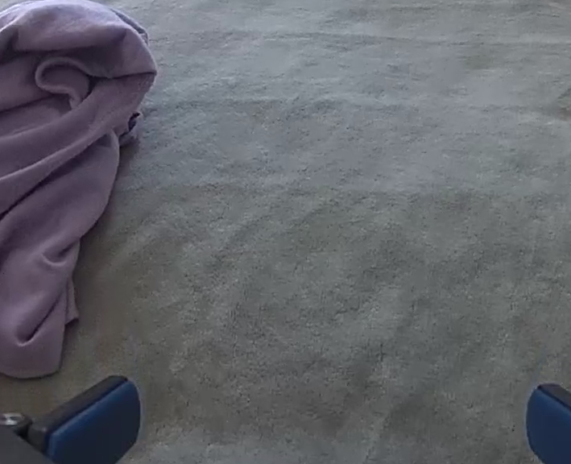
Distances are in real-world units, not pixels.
The straight-line distance between the point at (x=427, y=241) and the point at (x=566, y=369) is 6.6 cm.
The depth at the point at (x=407, y=216) is 21.2 cm.
Ranking the point at (x=566, y=369) and the point at (x=531, y=48) by depth, the farther comes out as the point at (x=531, y=48).
The estimated depth of the point at (x=351, y=298) from the camera is 19.2 cm.
The straight-line distance between the point at (x=402, y=332) and the point at (x=407, y=216) is 4.8 cm.
